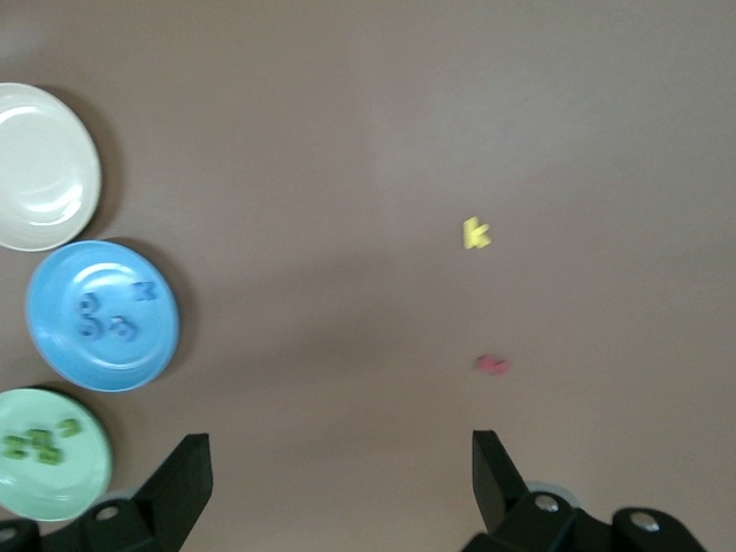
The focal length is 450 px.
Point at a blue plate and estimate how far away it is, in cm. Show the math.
Location: (100, 307)
Opposite edges: (27, 316), (177, 316)
Size in the image = 177 − 27 = 150 px
Physical size ≈ 19.8 cm
Depth = focal length × physical size / size in the image = 450 × 19.8 / 150 = 59.4 cm
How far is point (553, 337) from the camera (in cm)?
53.7
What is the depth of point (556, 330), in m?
0.54
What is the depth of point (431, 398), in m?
0.57
